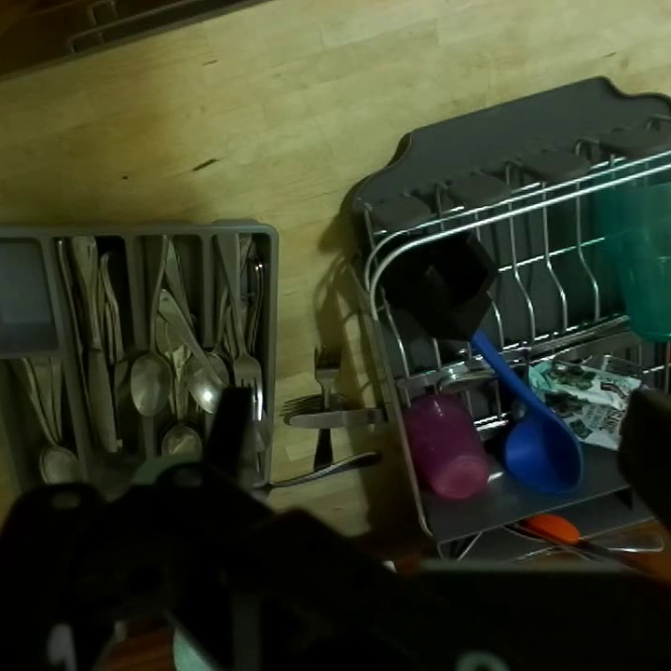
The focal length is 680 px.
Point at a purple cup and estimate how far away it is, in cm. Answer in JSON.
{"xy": [446, 456], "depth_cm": 63.0}
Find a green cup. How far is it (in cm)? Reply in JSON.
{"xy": [669, 251], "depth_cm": 52.9}
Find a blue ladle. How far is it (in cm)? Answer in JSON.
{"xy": [542, 456], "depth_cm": 68.1}
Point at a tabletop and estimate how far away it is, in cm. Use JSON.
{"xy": [77, 120], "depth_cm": 54.0}
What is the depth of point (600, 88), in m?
0.578
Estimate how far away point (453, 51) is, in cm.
55.5
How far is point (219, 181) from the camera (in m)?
0.582
